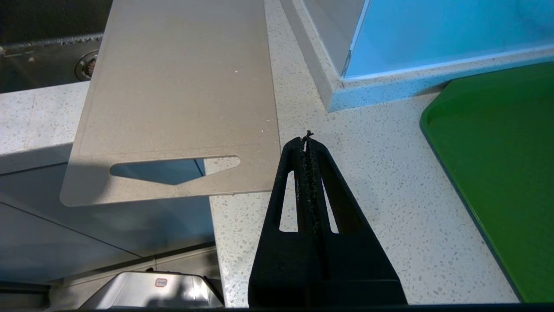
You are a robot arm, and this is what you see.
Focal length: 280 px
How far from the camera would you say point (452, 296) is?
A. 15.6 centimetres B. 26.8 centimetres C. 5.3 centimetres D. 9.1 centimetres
B. 26.8 centimetres
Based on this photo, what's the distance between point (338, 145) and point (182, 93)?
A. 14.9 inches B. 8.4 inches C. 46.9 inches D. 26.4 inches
B. 8.4 inches
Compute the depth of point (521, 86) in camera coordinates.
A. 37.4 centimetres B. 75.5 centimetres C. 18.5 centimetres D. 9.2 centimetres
A. 37.4 centimetres
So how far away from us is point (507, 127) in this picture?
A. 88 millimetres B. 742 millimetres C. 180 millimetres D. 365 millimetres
D. 365 millimetres
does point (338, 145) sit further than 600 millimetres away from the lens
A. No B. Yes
A. No
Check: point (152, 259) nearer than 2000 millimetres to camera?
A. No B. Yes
B. Yes
